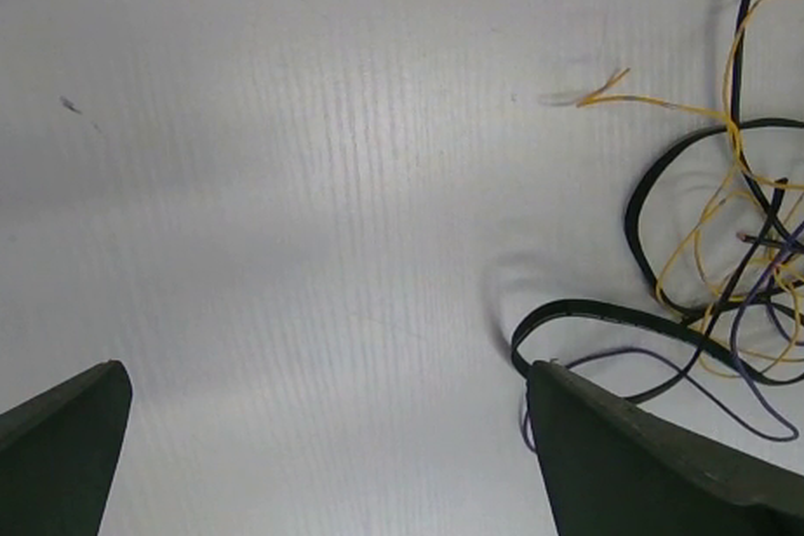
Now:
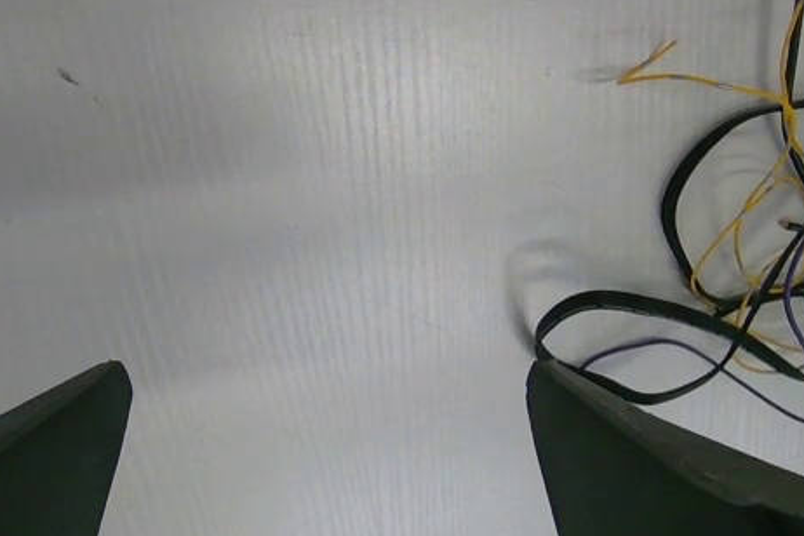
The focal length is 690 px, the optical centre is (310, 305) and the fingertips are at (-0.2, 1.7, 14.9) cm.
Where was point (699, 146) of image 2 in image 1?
[657, 164]
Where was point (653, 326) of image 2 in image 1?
[622, 335]
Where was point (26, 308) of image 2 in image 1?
[28, 321]
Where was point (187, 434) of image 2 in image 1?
[181, 442]
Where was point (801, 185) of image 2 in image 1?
[754, 199]
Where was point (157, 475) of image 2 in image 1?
[153, 484]
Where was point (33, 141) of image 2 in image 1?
[38, 165]
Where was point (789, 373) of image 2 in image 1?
[753, 376]
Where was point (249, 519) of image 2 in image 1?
[242, 527]
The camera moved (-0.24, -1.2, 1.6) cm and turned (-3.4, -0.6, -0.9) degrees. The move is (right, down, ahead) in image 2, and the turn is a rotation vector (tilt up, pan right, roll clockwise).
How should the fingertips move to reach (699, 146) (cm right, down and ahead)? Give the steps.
Match in image 1: (657, 164)
Lens distortion: too large to triangulate
Estimated depth ≈ 26.4 cm
Right of the camera ≈ 15.3 cm
Down from the camera ≈ -6.3 cm
From the fingertips = (right, down, depth) - fingertips = (15.3, -6.3, 26.4) - (-0.2, 1.7, 14.9) = (15.5, -8.0, 11.5) cm
Is that point where the fingertips would close? no
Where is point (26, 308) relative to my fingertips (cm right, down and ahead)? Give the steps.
Match in image 1: (28, 321)
Lens distortion: small
With the camera's turn undone = (28, 321) rotated by (3.4, 0.6, 0.9) degrees = (36, 276)
Shift in y = 276 - 308 = -32 px
Pixels from centre = 276 - 305 = -29 px
Depth = (focal length · move down - pixels from centre · move ahead) / shift = (690 · (-1.2) - (-29) · 1.6) / (-32) = (-828 - (-46.4)) / (-32) = -781.6 / (-32) = 24.4 cm
Right of the camera = (x - centre x) · depth / focal length = (26 - 310) · 24.4 / 690 = -10.0 cm
Down from the camera = (y - centre y) · depth / focal length = (308 - 305) · 24.4 / 690 = 0.1 cm
From the fingertips = (right, down, depth) - fingertips = (-10.0, 0.1, 24.4) - (-0.2, 1.7, 14.9) = (-9.8, -1.6, 9.5) cm
Is that point where the fingertips would close? no
